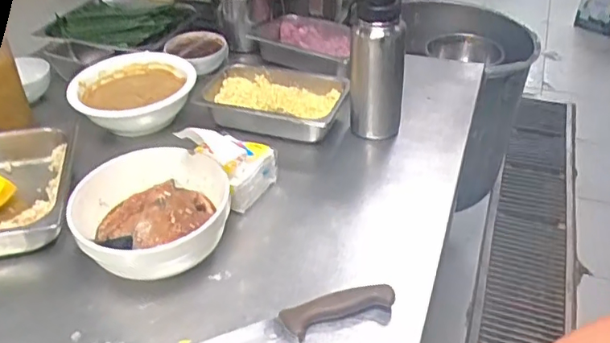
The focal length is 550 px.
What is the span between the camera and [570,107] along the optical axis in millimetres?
2195

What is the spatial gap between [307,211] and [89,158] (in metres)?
0.445

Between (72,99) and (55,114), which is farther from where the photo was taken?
(55,114)

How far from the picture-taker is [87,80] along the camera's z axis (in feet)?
3.295

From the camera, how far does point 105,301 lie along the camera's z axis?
0.695 m

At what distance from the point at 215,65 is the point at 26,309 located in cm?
57.6

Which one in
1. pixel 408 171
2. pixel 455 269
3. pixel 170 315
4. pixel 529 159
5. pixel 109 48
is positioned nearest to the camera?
pixel 170 315

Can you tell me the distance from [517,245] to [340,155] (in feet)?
3.663

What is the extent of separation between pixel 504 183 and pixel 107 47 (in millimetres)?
1435

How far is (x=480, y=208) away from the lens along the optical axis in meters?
1.728

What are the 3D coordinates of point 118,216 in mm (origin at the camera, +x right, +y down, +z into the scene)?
(-249, 60, 738)

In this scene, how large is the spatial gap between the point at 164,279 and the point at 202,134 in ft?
0.647

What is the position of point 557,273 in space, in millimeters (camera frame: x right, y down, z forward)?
(772, 311, 1690)

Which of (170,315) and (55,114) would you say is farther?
(55,114)

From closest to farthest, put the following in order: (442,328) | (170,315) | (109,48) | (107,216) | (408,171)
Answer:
(170,315), (107,216), (408,171), (109,48), (442,328)

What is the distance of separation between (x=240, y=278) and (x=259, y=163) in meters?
0.186

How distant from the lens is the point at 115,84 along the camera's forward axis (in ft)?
3.369

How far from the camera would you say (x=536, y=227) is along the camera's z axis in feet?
6.058

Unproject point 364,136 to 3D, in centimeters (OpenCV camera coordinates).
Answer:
(10.5, -6.1, 96.8)

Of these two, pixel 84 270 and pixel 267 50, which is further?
pixel 267 50

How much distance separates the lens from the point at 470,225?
1746 millimetres

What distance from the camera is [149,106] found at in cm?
94.9

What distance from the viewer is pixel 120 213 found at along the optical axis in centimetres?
74.0
